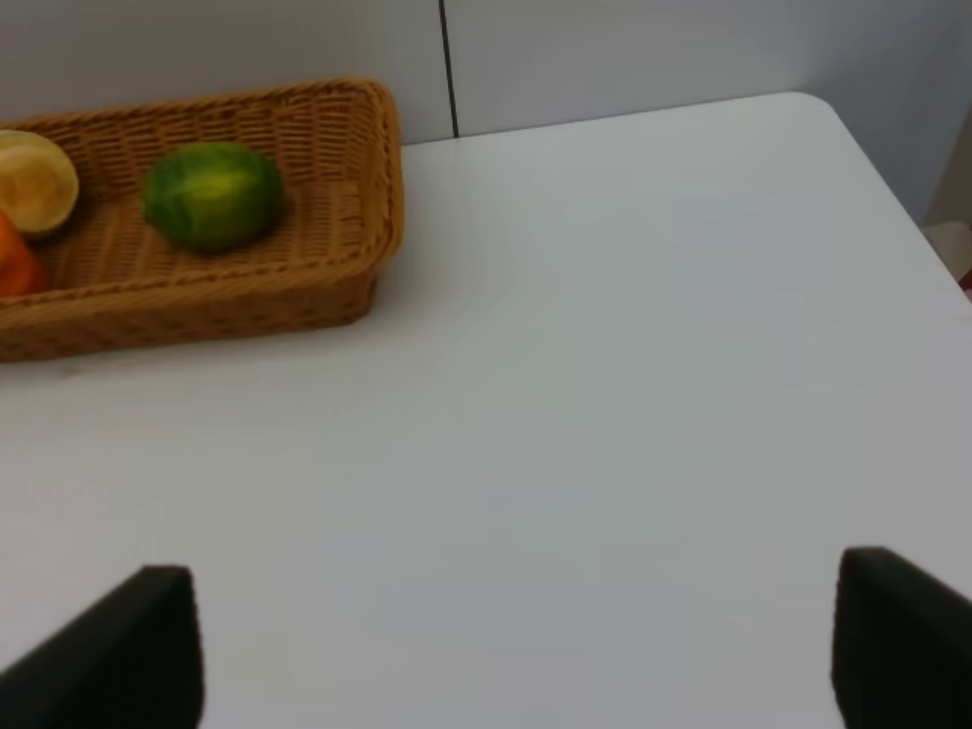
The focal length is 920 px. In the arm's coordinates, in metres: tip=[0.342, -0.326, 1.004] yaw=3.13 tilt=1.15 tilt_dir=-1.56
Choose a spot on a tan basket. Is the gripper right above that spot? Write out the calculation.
Tan basket: pixel (129, 289)
Where the gripper would land: below the picture
Error right in the picture ≈ -0.191 m
Error up in the picture ≈ 0.312 m
Picture right, in the arm's axes = (cos(yaw), sin(yaw)) = (cos(3.13), sin(3.13)) = (-1.000, 0.012)
Picture up, in the arm's axes = (-sin(yaw), cos(yaw)) = (-0.012, -1.000)
Move = error right × picture right + error up × picture up = -0.191 × (-1.000, 0.012) + 0.312 × (-0.012, -1.000) = (0.187, -0.314) m
New position = tip + move = (0.342, -0.326) + (0.187, -0.314) = (0.529, -0.640) m
Distance to move = √(0.187² + (-0.314)²) = 0.365 m
Lined up (within 0.02 m)? 0.365 ≥ 0.02, so no
